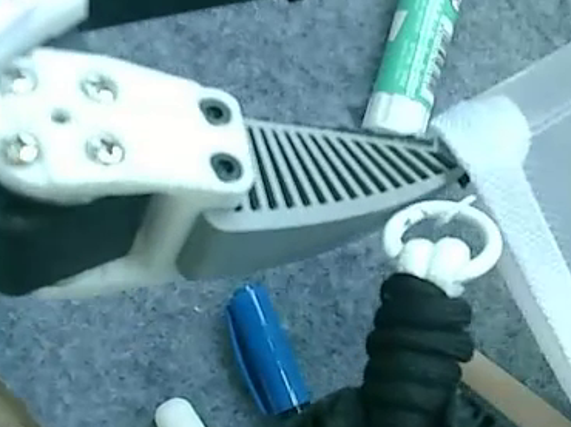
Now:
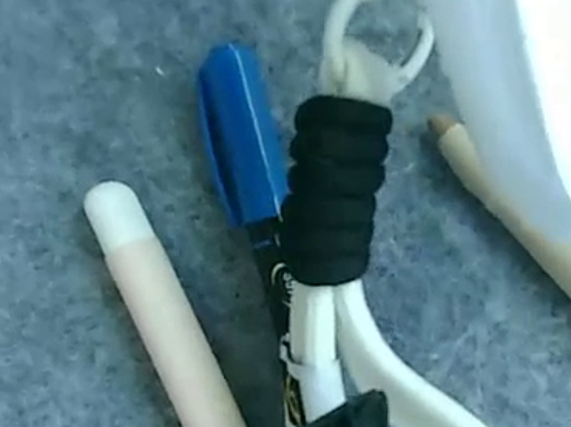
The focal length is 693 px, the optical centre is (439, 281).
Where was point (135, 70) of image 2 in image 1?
[179, 311]
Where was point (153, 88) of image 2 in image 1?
[194, 322]
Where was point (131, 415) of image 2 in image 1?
out of view
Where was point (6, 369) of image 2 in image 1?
out of view
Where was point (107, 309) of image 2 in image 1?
out of view
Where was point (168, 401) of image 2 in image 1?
out of view
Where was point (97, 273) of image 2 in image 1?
out of view
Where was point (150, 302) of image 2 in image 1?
out of view
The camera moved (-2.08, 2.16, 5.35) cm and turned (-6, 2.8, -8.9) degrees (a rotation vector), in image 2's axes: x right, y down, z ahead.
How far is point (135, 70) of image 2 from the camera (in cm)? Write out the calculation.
Match in image 1: (179, 311)
Lens distortion: small
With the camera's turn undone = (179, 311) rotated by (6, -2.8, 8.9) degrees = (143, 194)
Disparity in y = 194 - 70 = 124 px
Pixels from centre = 194 - 281 = -87 px
Depth = (focal length * move down - pixels from centre * move ahead) / disparity = (693 * 2.16 - (-87) * 5.35) / 124 = (1496.88 - (-465.45)) / 124 = 1962.33 / 124 = 15.8 cm
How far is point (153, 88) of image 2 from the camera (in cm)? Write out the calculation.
Match in image 1: (194, 322)
Lens distortion: small
With the camera's turn undone = (194, 322) rotated by (6, -2.8, 8.9) degrees = (157, 208)
Disparity in y = 208 - 88 = 120 px
Pixels from centre = 208 - 281 = -73 px
Depth = (focal length * move down - pixels from centre * move ahead) / disparity = (693 * 2.16 - (-73) * 5.35) / 120 = (1496.88 - (-390.55)) / 120 = 1887.43 / 120 = 15.7 cm
